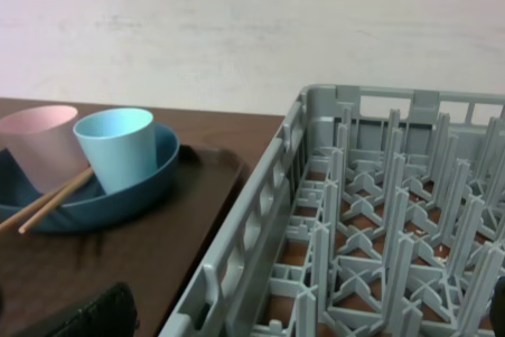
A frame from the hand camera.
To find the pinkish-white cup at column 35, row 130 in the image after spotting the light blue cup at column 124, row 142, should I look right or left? left
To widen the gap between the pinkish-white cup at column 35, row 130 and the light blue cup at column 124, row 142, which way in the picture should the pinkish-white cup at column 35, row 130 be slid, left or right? left
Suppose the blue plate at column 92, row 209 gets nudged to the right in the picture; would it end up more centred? yes
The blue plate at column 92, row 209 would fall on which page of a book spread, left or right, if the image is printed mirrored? right
